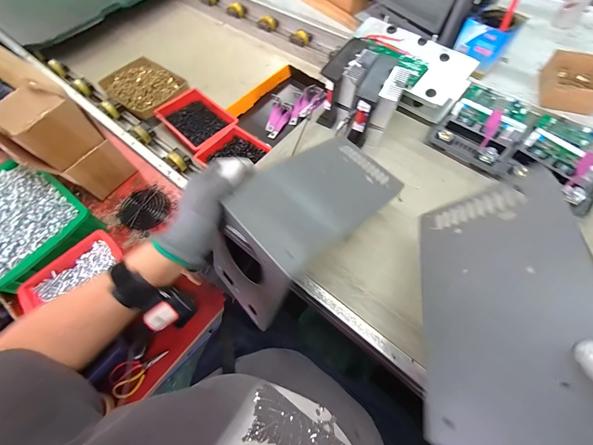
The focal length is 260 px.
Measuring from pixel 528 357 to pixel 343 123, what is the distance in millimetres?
479

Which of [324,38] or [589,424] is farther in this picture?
[324,38]

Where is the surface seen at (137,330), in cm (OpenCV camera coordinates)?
(-46.2, 31.3, 76.2)

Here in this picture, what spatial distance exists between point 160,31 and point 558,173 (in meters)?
1.236

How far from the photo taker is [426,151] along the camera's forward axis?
55.6 centimetres

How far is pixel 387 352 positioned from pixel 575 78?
0.762 metres

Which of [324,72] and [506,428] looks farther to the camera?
[324,72]

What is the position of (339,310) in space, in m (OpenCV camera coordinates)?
(0.068, 0.140, 0.416)

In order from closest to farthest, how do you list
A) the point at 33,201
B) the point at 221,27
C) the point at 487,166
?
the point at 33,201 → the point at 487,166 → the point at 221,27

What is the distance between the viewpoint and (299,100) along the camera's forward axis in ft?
2.366

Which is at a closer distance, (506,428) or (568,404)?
(568,404)

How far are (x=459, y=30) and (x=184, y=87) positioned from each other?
2.321 feet

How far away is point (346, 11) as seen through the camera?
792 millimetres

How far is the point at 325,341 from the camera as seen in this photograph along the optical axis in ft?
3.463

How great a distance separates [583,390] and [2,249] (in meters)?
0.721

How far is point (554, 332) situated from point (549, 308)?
0.021 meters

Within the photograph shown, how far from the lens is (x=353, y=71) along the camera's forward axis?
0.497 meters

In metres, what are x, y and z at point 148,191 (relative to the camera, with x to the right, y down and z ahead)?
(-0.297, -0.062, 0.527)

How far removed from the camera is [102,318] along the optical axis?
0.967ft

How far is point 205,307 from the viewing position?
0.834m

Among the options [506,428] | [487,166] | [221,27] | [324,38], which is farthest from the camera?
[221,27]

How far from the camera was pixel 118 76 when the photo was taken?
75.0 cm

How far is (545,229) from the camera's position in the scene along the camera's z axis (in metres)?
0.256
